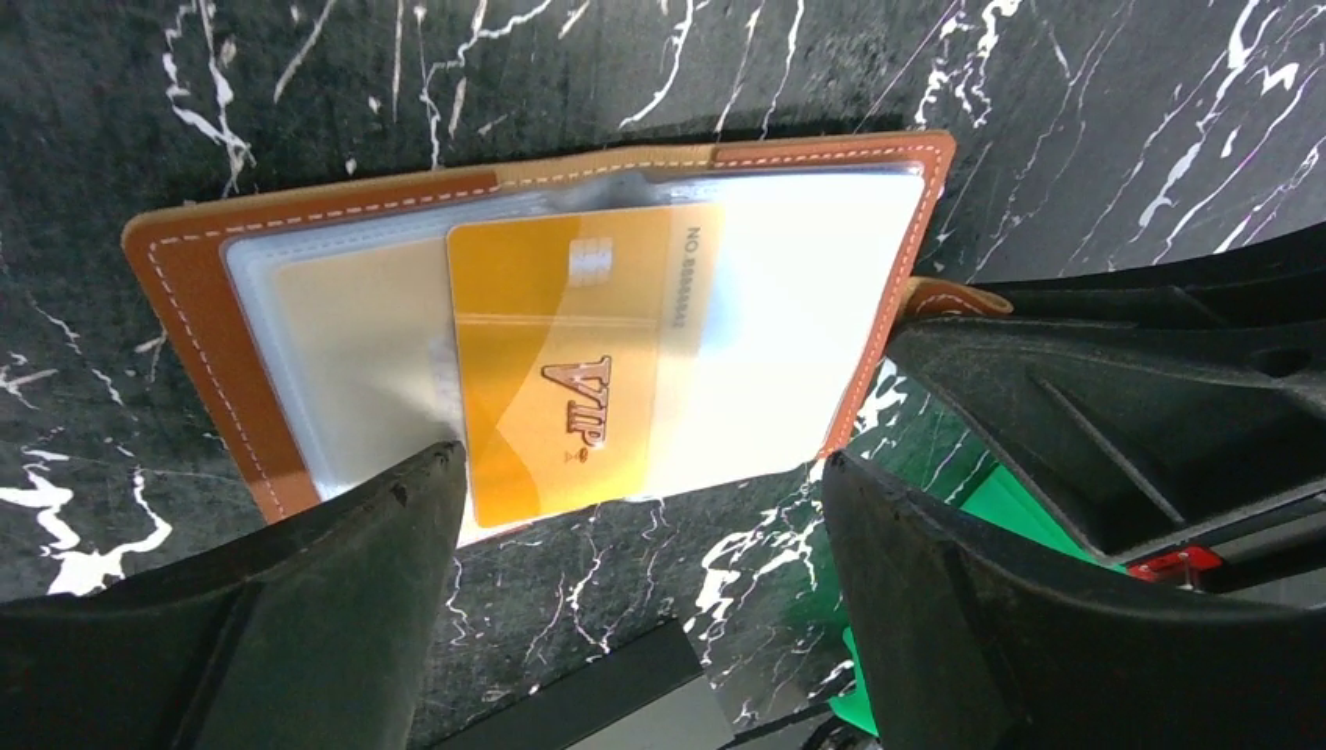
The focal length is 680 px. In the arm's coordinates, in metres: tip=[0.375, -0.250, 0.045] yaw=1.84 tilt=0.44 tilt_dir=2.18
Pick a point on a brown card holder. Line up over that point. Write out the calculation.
Brown card holder: pixel (177, 238)
Where the gripper would land: (613, 415)
Gap right in the picture ≈ -0.067 m
Gap up in the picture ≈ 0.061 m
Picture right, in the arm's axes = (cos(yaw), sin(yaw)) = (cos(1.84), sin(1.84)) = (-0.266, 0.964)
Picture up, in the arm's axes = (-sin(yaw), cos(yaw)) = (-0.964, -0.266)
Move = gap right × picture right + gap up × picture up = -0.067 × (-0.266, 0.964) + 0.061 × (-0.964, -0.266) = (-0.041, -0.081) m
Goal = tip + move = (0.375, -0.250) + (-0.041, -0.081) = (0.334, -0.331) m
Distance to move = √((-0.041)² + (-0.081)²) = 0.091 m
Already lined up (within 0.02 m)? 0.091 ≥ 0.02, so no
